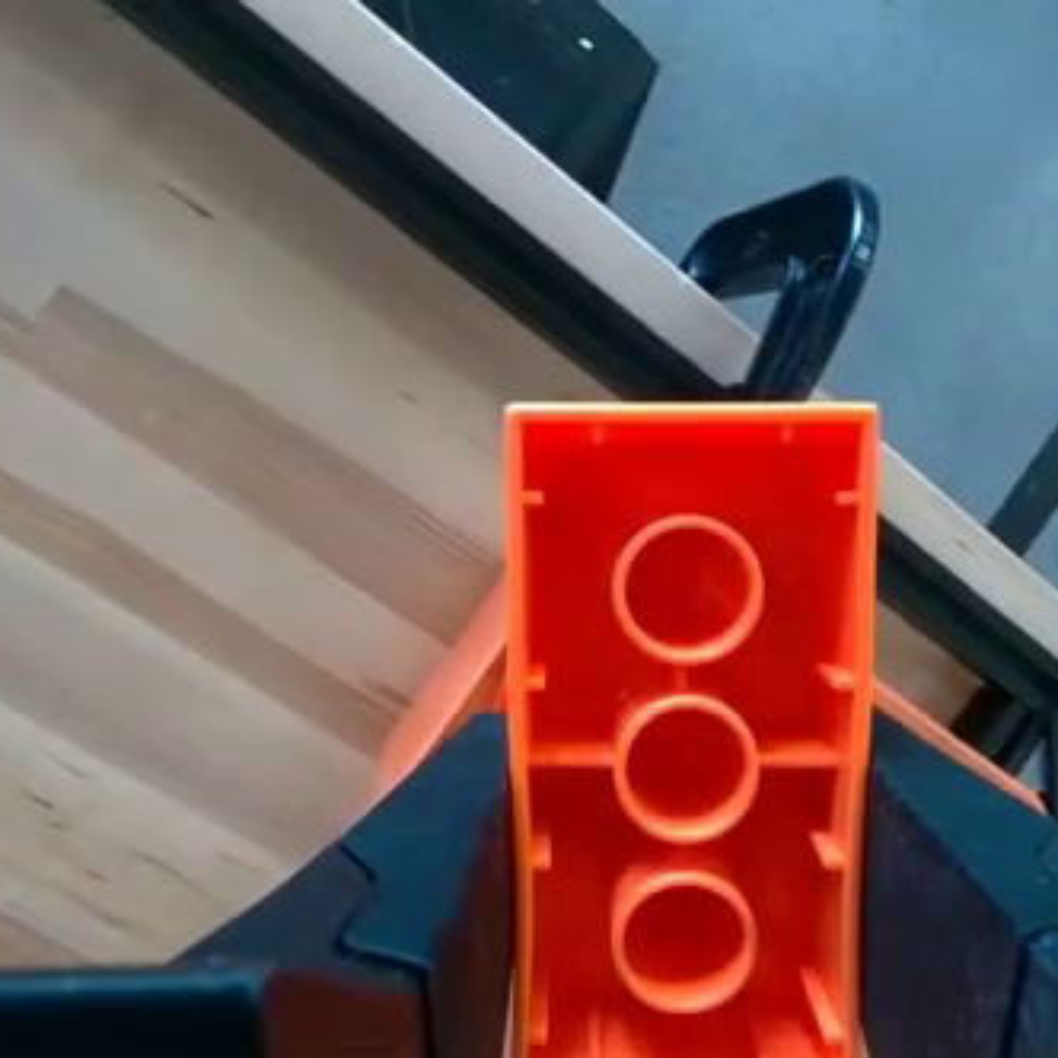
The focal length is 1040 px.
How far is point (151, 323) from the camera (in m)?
0.302
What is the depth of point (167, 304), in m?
0.302
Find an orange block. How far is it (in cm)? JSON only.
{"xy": [689, 508], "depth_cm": 9.0}
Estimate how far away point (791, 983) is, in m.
0.094
